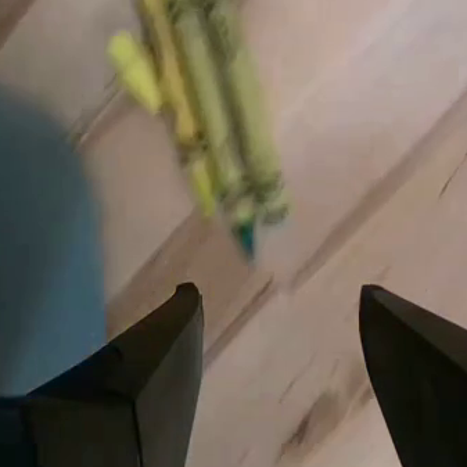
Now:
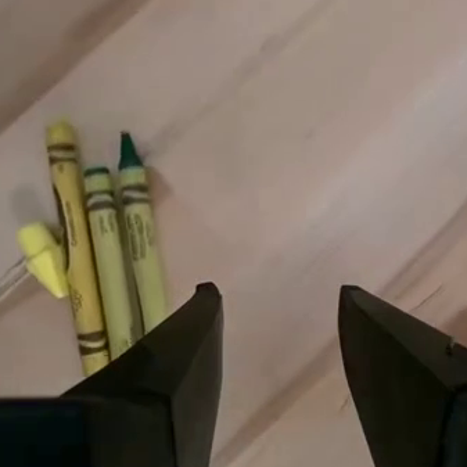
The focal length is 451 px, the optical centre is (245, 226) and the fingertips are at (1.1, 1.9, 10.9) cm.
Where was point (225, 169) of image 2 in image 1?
out of view
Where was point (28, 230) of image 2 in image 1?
[117, 42]
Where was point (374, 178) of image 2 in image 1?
out of view
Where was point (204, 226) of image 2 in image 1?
[291, 23]
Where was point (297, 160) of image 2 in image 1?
out of view
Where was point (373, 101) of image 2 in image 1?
out of view
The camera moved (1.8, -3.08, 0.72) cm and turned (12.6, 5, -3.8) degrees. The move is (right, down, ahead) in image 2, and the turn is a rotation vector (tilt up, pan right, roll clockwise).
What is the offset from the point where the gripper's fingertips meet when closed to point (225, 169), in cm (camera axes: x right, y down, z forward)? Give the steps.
Match in image 1: out of view, so can't triangulate
Depth by eye ≈ 14.7 cm
Right of the camera = (x - centre x) × depth / focal length = (225 - 245) × 14.7 / 451 = -0.7 cm
Down from the camera = (y - centre y) × depth / focal length = (169 - 226) × 14.7 / 451 = -1.9 cm
From the fingertips = (right, down, depth) - fingertips = (-0.7, -1.9, 14.7) - (1.1, 1.9, 10.9) = (-1.8, -3.8, 3.8) cm
If I closed now, would that point be between the fingertips? no
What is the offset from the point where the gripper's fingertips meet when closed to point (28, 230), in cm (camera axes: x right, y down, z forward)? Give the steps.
Match in image 1: (117, 42)
Lens distortion: small
With the camera's turn undone = (117, 42) rotated by (-12.6, -5, 3.8) degrees = (92, 138)
Shift in y = 138 - 230 = -92 px
Pixels from centre = 138 - 226 = -88 px
Depth = (focal length × move down - pixels from centre × move ahead) / shift = (451 × (-3.08) - (-88) × 0.72) / (-92) = (-1389.08 - (-63.36)) / (-92) = -1325.72 / (-92) = 14.4 cm
Right of the camera = (x - centre x) × depth / focal length = (28 - 245) × 14.4 / 451 = -6.9 cm
Down from the camera = (y - centre y) × depth / focal length = (230 - 226) × 14.4 / 451 = 0.1 cm
From the fingertips = (right, down, depth) - fingertips = (-6.9, 0.1, 14.4) - (1.1, 1.9, 10.9) = (-8.0, -1.8, 3.5) cm
If I closed now, would that point be between the fingertips? no
